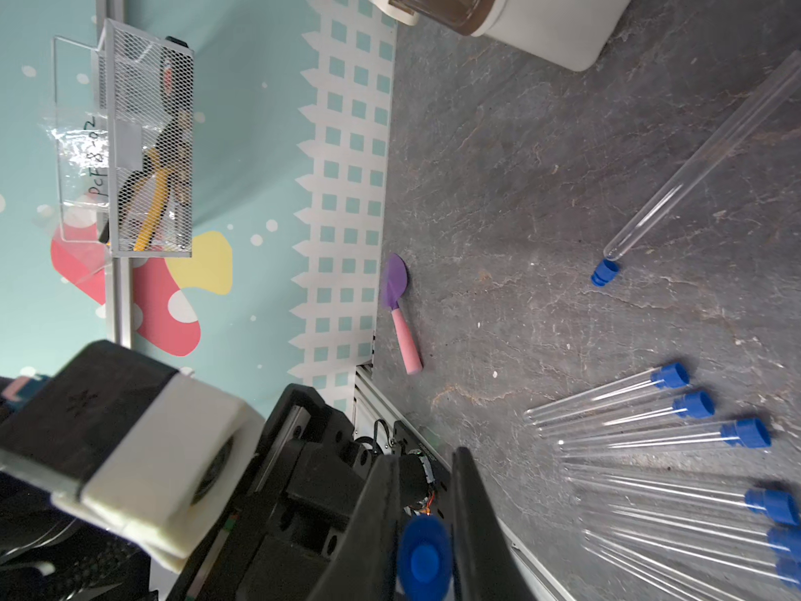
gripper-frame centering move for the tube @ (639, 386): Right by 171 millimetres, down by 98 millimetres.
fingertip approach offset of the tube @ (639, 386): 147 millimetres.
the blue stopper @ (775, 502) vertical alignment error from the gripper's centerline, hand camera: Down by 104 millimetres.
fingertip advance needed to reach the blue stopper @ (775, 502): 64 millimetres.
